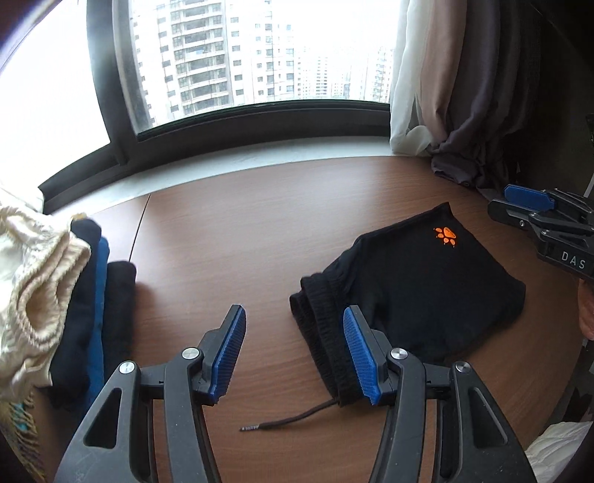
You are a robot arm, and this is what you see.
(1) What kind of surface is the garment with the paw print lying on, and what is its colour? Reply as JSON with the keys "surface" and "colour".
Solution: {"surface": "wooden tabletop", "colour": "brown"}
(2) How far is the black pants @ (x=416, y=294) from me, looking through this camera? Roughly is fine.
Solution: approximately 23 centimetres
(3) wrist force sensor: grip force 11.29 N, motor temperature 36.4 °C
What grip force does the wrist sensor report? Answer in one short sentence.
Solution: The grip force is 11.29 N.
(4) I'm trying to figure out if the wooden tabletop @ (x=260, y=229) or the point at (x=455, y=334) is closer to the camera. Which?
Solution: the point at (x=455, y=334)
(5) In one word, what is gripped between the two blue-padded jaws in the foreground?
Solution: Nothing
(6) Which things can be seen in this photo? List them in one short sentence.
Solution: There is a black garment with an orange paw print and a drawcord, a stack of folded clothes, curtains, a window with tall buildings outside, and two grippers.
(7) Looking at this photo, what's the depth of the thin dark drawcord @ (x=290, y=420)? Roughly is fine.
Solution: approximately 15 centimetres
